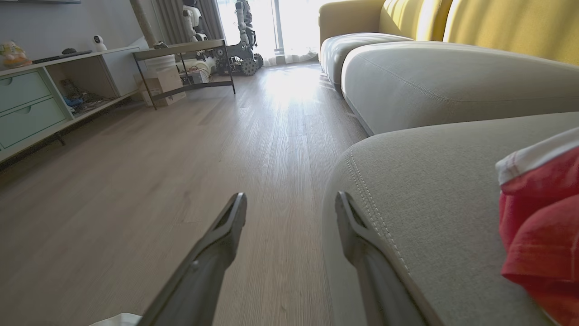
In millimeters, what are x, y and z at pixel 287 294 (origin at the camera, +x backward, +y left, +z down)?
(-497, 2, 292)

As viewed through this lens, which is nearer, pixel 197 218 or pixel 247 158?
pixel 197 218

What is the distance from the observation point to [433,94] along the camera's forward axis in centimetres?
53.6

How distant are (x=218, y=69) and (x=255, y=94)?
1.41 m

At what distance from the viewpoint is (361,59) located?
1.07 meters

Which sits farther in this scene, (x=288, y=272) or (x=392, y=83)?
(x=392, y=83)

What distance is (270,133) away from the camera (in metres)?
1.25

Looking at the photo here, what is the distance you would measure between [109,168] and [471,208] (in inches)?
55.77

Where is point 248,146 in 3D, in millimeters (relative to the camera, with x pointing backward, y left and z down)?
(-1147, 204, -79)

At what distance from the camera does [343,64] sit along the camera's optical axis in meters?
1.38

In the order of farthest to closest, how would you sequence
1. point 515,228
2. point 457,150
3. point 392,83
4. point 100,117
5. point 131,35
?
point 131,35
point 100,117
point 392,83
point 457,150
point 515,228

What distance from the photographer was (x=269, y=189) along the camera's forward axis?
826 millimetres

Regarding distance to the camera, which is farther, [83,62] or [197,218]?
[83,62]

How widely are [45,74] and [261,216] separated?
1556 mm

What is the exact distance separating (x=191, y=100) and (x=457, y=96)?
2.12 metres

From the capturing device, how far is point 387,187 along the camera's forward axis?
254 millimetres

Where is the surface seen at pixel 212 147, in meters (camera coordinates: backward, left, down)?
(-1.188, 0.401, -0.079)

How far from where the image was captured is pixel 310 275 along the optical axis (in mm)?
530

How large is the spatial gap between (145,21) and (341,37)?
1.98m

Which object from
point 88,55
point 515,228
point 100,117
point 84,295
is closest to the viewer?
point 515,228

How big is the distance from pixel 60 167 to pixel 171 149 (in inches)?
24.79

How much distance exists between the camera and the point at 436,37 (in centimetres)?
134.7

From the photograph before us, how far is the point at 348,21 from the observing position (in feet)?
7.60
